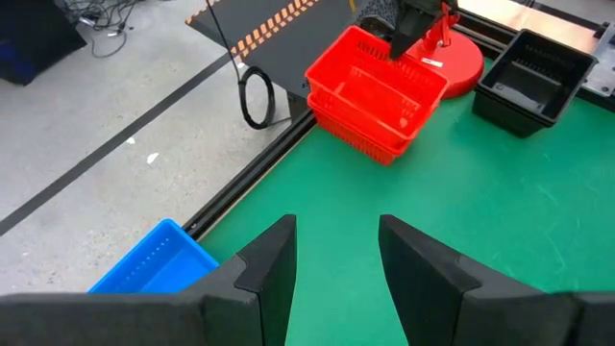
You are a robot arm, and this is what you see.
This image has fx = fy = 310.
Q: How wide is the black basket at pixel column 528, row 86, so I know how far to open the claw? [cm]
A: approx. 11.3 cm
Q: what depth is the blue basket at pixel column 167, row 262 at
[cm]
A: approx. 38.2 cm
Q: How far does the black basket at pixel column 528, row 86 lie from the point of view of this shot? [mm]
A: approx. 487 mm
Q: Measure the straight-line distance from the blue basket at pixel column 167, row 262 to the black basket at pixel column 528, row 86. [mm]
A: approx. 588 mm
